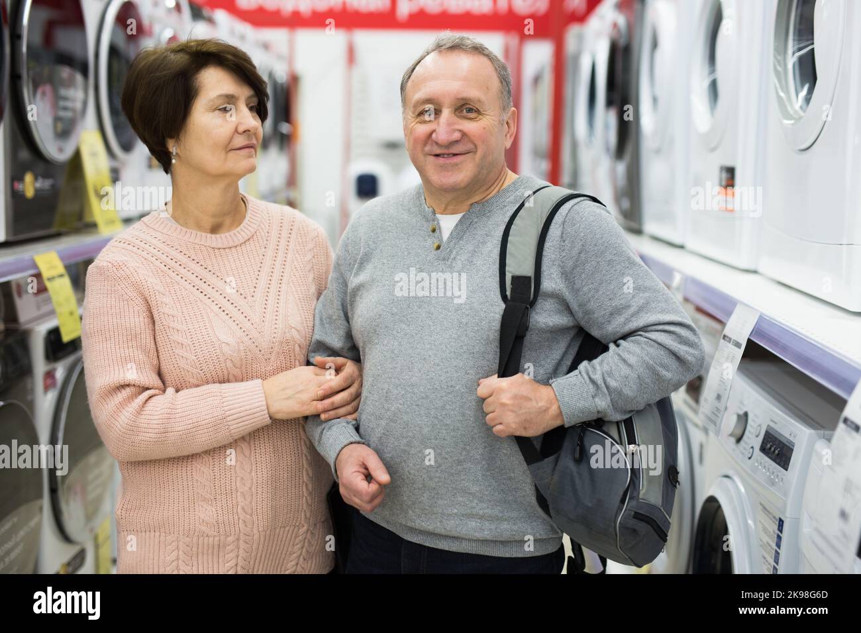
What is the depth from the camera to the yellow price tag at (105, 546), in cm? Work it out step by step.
Opposite edges: (105, 518), (106, 574)
Real span parallel to the image plane: about 16.4 cm
Apparent span = sqrt((106 - 105)^2 + (574 - 518)^2) = 56 px
Focal length: about 780 px
Depth = focal length * real span / apparent span = 780 * 16.4 / 56 = 228.4 cm
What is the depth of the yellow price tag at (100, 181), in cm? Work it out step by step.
Opposite edges: (87, 129), (110, 233)
Real span parallel to the image plane: about 31.1 cm
Apparent span = sqrt((110 - 87)^2 + (233 - 129)^2) = 107 px
Depth = focal length * real span / apparent span = 780 * 31.1 / 107 = 226.7 cm
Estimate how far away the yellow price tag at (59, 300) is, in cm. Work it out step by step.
Opposite edges: (46, 252), (76, 338)
Real span parallel to the image plane: about 21.4 cm
Apparent span = sqrt((76 - 46)^2 + (338 - 252)^2) = 91 px
Depth = focal length * real span / apparent span = 780 * 21.4 / 91 = 183.4 cm
